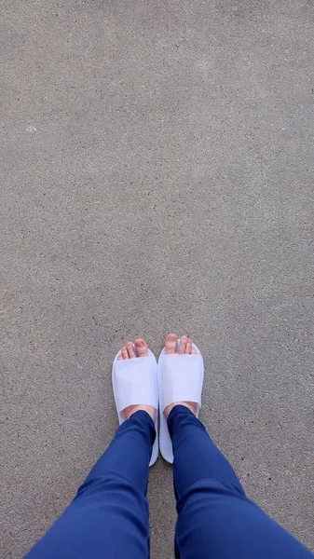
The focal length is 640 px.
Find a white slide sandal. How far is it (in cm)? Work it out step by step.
Pixel: (178, 388)
Edge pixels: (163, 456), (193, 344)
Size in the image = √((193 - 163)² + (456 - 344)²) = 116 px
Physical size ≈ 24.0 cm
Depth = focal length × physical size / size in the image = 640 × 24.0 / 116 = 132.4 cm
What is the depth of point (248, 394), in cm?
131.6
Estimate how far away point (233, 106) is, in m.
1.387
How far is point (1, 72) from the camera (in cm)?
138.5
